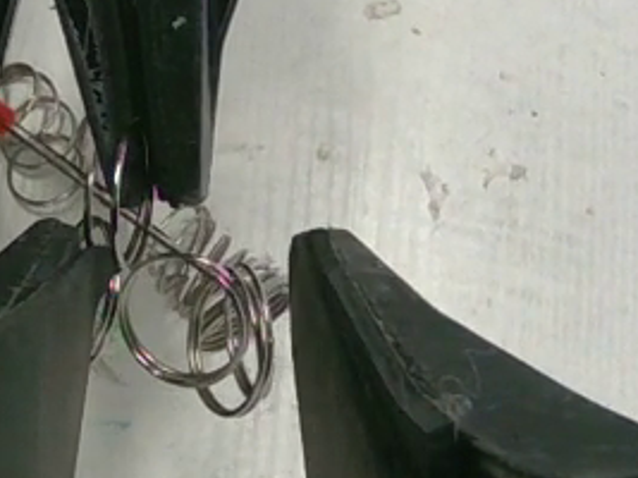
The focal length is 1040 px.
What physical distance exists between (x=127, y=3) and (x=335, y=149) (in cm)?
16.0

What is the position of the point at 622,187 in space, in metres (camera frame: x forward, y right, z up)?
(0.311, 0.087, 0.016)

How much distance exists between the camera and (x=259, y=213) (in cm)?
28.8

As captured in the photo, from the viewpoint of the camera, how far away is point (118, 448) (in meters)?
0.264

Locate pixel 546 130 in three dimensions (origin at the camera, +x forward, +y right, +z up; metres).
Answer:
(0.312, 0.066, 0.033)

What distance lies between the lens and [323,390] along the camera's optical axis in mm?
135

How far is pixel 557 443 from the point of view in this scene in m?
0.077

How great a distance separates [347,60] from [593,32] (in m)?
0.079

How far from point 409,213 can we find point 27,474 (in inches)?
7.47

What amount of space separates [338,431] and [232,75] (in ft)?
0.626

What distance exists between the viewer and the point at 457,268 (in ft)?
0.969

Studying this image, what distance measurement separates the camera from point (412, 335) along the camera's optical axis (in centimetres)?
10.3

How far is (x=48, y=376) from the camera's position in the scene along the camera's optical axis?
0.130 m

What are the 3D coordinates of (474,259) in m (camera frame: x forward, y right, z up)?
(0.297, 0.042, -0.005)

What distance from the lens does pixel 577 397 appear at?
0.297 feet

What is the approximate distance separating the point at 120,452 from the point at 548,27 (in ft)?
0.586

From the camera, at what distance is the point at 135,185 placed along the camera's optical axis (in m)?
0.156

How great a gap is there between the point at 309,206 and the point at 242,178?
2.0 centimetres
